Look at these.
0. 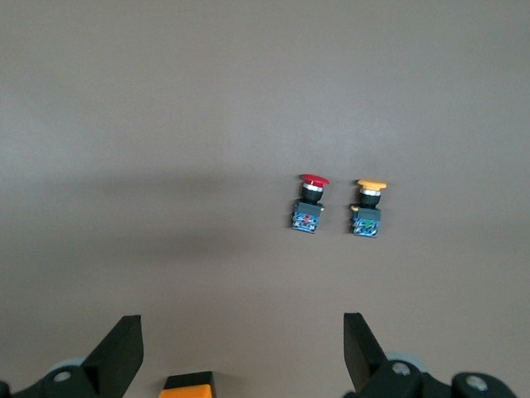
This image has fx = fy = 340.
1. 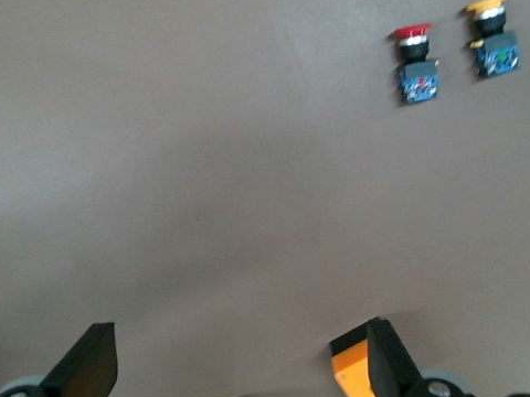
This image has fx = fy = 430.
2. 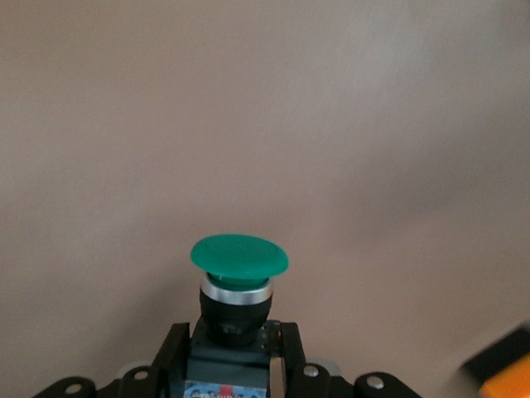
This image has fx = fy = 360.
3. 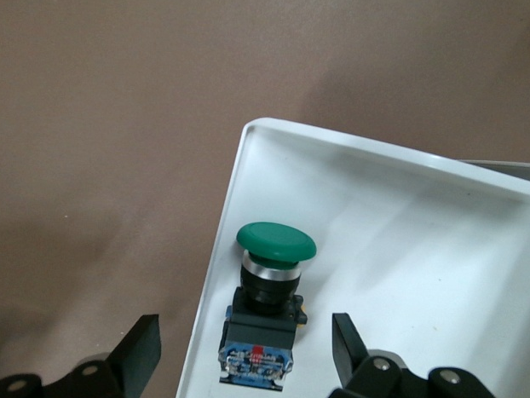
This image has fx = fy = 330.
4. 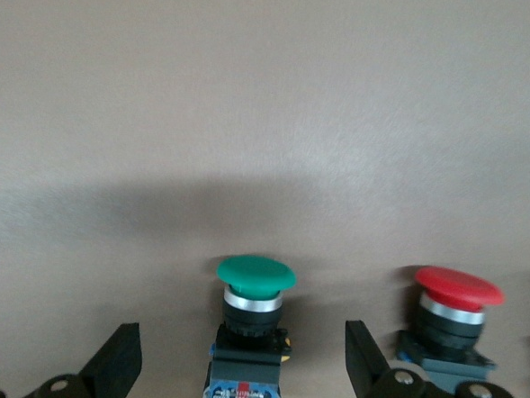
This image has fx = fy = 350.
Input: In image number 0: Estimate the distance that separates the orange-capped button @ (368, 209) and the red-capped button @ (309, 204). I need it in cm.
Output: They're about 8.3 centimeters apart.
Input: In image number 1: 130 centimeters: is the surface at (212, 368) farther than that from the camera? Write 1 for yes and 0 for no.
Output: 0
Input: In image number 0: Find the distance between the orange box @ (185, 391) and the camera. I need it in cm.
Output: It's 48.7 centimeters away.
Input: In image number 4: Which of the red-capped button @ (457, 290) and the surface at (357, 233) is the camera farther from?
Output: The farther one is the surface at (357, 233).
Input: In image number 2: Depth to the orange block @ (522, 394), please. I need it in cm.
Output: The depth is 26.9 centimeters.
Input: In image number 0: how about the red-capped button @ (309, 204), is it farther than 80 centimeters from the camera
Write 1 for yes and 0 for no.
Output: 0
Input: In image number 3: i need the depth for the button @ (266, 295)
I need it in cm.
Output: Approximately 15.2 centimeters.
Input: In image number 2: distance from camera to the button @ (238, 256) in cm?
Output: It's roughly 14.2 centimeters from the lens.
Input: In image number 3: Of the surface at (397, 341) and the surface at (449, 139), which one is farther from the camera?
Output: It's the surface at (449, 139).
